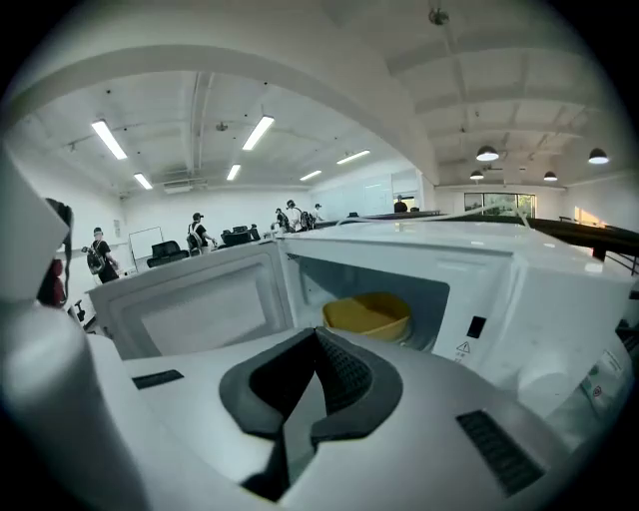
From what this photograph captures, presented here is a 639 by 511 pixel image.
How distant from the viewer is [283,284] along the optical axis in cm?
33.3

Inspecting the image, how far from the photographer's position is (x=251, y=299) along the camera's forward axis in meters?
0.285

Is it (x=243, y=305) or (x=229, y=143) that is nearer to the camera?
(x=243, y=305)

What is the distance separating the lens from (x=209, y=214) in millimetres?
4779

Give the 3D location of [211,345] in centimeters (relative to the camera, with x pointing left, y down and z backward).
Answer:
(20.7, 18.2, -22.9)

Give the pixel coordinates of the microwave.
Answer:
(518, 284)

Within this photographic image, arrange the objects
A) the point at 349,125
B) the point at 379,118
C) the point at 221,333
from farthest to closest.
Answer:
1. the point at 349,125
2. the point at 379,118
3. the point at 221,333

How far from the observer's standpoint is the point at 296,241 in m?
0.279

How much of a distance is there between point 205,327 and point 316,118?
178.58 inches

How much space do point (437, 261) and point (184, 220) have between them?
648.9 centimetres

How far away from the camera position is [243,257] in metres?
0.265

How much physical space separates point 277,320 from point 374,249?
28.5 cm

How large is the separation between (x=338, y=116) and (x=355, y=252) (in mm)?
4574

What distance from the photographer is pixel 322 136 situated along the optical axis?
400.8 cm

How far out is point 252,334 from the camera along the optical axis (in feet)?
0.951

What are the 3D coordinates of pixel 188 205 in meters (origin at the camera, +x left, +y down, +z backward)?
(4.635, -1.695, -4.285)

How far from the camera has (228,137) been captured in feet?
10.074

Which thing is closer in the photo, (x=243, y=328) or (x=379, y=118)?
(x=243, y=328)
